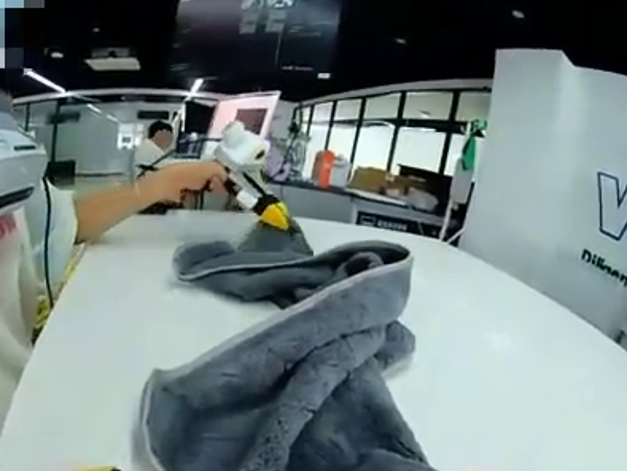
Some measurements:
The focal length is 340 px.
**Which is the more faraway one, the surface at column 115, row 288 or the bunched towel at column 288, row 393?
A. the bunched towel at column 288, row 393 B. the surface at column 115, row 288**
B.

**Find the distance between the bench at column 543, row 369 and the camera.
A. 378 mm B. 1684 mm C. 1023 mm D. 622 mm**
A.

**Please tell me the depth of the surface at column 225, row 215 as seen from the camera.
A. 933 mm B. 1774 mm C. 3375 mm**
A.

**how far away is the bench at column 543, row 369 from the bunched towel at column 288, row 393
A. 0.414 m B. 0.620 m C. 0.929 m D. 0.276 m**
A.

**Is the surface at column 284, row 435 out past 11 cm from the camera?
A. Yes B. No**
A.

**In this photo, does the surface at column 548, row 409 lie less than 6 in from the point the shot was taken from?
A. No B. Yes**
A.

